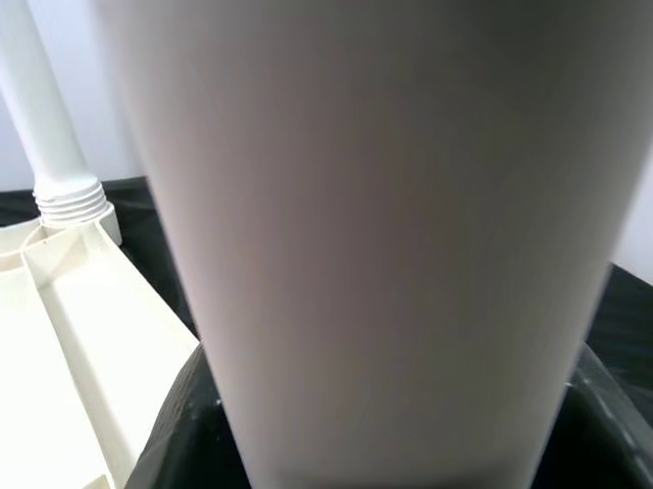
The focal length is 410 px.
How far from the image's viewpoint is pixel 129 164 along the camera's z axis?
559 millimetres

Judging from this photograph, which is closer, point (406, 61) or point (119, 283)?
point (406, 61)

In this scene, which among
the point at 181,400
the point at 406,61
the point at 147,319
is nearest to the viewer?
the point at 406,61

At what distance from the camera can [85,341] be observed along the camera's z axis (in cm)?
29.6

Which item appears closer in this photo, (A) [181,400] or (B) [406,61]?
(B) [406,61]

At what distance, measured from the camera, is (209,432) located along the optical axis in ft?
0.197

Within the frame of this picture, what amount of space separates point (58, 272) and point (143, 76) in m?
0.419

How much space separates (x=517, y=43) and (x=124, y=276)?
37.8 centimetres

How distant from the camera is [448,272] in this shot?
0.157 ft

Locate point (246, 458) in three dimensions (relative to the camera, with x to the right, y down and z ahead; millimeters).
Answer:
(-13, 35, 64)

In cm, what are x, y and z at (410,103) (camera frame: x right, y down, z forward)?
(0.8, -1.3, 4.1)

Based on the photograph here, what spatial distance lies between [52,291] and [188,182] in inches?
15.39

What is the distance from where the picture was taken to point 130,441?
0.220 m

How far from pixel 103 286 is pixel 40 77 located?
211mm

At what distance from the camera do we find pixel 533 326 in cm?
5.3

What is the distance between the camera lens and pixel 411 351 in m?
0.053

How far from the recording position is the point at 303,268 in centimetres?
4.9

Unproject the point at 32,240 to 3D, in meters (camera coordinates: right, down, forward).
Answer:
(-0.289, 0.002, 0.403)

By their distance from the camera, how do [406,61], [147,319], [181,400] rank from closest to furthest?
[406,61] < [181,400] < [147,319]

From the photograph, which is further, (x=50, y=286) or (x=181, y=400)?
(x=50, y=286)

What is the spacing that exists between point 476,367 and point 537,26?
4.0 cm

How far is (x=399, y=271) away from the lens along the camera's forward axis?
4.8 centimetres
